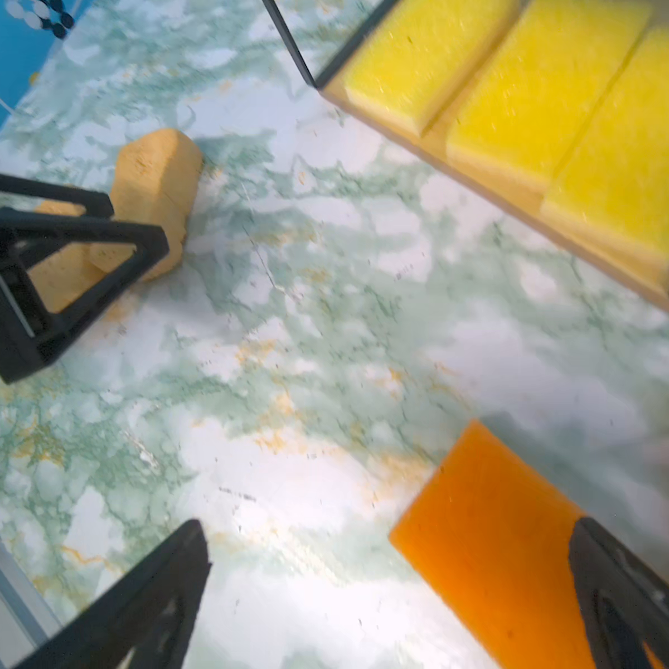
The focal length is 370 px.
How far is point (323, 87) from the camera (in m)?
0.29
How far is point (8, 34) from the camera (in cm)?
48.0
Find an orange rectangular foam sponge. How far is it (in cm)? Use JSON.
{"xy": [481, 533], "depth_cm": 16.9}
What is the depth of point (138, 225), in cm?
19.1
